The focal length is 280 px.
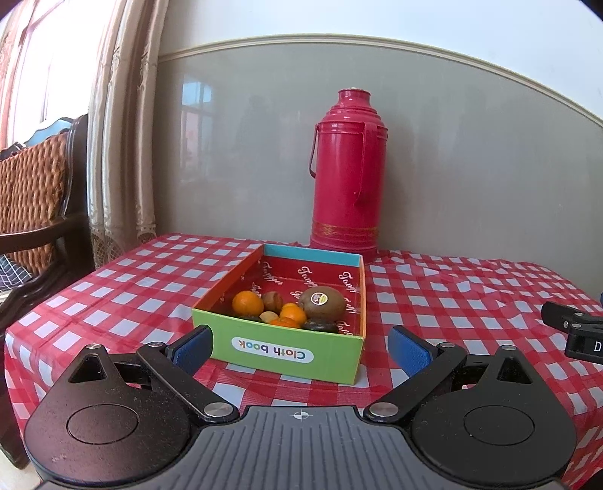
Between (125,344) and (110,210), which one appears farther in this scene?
(110,210)

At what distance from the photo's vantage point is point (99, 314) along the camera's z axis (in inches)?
12.32

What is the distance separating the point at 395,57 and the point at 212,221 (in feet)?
2.160

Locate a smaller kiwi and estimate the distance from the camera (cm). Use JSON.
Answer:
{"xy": [271, 300], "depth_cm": 35.2}

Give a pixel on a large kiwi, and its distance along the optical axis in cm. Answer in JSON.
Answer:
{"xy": [323, 301], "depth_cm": 33.3}

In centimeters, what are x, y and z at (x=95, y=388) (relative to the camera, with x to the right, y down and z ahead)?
(-5.8, 3.6, 5.7)

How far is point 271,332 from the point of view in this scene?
0.793 feet

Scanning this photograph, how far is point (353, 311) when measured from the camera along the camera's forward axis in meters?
0.382

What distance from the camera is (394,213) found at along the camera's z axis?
67.0 cm

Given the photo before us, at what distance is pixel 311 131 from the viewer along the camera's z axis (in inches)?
25.12

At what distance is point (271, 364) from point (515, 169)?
773 mm

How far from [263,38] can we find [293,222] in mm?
518

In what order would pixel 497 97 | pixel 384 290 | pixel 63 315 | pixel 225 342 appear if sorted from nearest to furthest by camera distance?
pixel 225 342
pixel 63 315
pixel 384 290
pixel 497 97

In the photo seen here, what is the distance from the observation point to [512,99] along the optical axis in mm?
512

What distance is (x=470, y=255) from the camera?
0.668 metres

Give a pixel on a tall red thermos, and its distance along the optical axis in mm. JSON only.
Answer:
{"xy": [346, 173], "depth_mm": 508}

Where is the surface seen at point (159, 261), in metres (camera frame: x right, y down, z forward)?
(-0.287, 0.001, 0.520)

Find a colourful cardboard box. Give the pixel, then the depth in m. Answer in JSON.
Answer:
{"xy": [286, 348], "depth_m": 0.245}

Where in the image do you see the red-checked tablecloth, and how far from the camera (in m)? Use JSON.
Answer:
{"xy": [471, 301], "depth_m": 0.424}

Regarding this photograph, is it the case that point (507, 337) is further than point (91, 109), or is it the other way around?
point (91, 109)

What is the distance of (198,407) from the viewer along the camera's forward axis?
0.198 feet

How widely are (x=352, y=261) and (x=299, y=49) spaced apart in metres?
0.558
